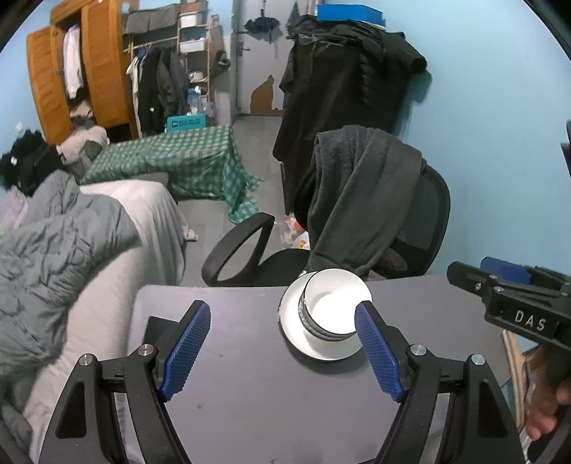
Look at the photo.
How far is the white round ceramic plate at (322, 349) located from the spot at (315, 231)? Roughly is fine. 40 centimeters
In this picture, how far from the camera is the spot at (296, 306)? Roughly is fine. 37 centimeters
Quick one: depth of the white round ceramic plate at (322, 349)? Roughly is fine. 32 centimeters
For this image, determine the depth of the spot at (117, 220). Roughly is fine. 69 centimeters
